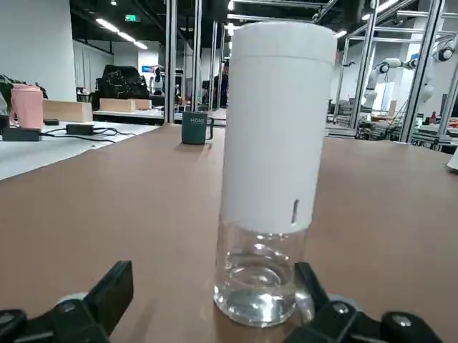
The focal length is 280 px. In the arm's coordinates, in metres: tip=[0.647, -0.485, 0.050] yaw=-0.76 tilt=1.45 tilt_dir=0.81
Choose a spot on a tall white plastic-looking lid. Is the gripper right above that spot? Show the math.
Tall white plastic-looking lid: pixel (268, 38)
Spot straight below the gripper: (211, 342)
Offset right in the picture ≈ 0.020 m
Offset up in the picture ≈ 0.009 m
Picture right, in the arm's axes = (cos(yaw), sin(yaw)) = (cos(-0.76), sin(-0.76)) = (0.725, -0.689)
Picture up, in the arm's axes = (-sin(yaw), cos(yaw)) = (0.689, 0.725)
Move = offset right × picture right + offset up × picture up = 0.020 × (0.725, -0.689) + 0.009 × (0.689, 0.725) = (0.021, -0.007) m
Target = tip + move = (0.647, -0.485) + (0.021, -0.007) = (0.668, -0.492) m
Length of the move = √(0.021² + (-0.007)²) = 0.022 m
Lined up (within 0.02 m)? 0.022 ≥ 0.02, so no
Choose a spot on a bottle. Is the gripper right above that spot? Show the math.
Bottle: pixel (282, 61)
Spot straight below the gripper: (211, 342)
Offset right in the picture ≈ 0.028 m
Offset up in the picture ≈ 0.008 m
Picture right, in the arm's axes = (cos(yaw), sin(yaw)) = (cos(-0.76), sin(-0.76)) = (0.725, -0.689)
Picture up, in the arm's axes = (-sin(yaw), cos(yaw)) = (0.689, 0.725)
Move = offset right × picture right + offset up × picture up = 0.028 × (0.725, -0.689) + 0.008 × (0.689, 0.725) = (0.026, -0.013) m
Target = tip + move = (0.647, -0.485) + (0.026, -0.013) = (0.673, -0.498) m
Length of the move = √(0.026² + (-0.013)²) = 0.029 m
Lined up (within 0.02 m)? 0.029 ≥ 0.02, so no
